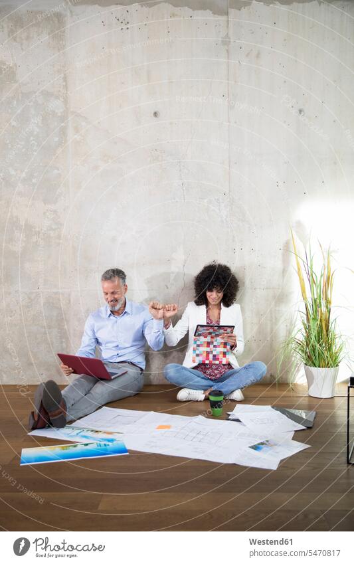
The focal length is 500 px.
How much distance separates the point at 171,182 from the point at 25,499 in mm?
2557

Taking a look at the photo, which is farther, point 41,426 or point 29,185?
point 29,185

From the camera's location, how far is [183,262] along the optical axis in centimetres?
384

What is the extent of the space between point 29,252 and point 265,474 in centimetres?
253

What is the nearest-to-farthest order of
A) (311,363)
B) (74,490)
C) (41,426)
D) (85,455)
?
1. (74,490)
2. (85,455)
3. (41,426)
4. (311,363)

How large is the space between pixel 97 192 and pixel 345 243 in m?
1.95

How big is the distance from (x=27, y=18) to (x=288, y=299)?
9.53 ft

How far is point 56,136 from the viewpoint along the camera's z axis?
3.78 metres

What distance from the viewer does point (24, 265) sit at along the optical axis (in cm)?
382

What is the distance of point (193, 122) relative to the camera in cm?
377

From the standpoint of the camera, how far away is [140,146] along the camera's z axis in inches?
149

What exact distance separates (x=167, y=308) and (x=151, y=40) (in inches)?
80.2

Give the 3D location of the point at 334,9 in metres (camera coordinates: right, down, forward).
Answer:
(1.18, -2.05, 3.72)

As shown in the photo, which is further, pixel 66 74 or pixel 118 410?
pixel 66 74

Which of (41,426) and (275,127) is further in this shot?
(275,127)

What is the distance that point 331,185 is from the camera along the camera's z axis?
382 cm

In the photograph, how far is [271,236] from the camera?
151 inches

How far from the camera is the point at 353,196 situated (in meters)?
3.83

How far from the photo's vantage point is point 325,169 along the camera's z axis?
3.81 m

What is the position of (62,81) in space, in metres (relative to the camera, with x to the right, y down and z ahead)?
(-0.87, -1.52, 3.75)

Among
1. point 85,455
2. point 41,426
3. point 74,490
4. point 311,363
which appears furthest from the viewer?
point 311,363

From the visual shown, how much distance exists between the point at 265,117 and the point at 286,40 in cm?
59

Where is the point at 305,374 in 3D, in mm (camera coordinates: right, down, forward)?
(909, 652, 3494)
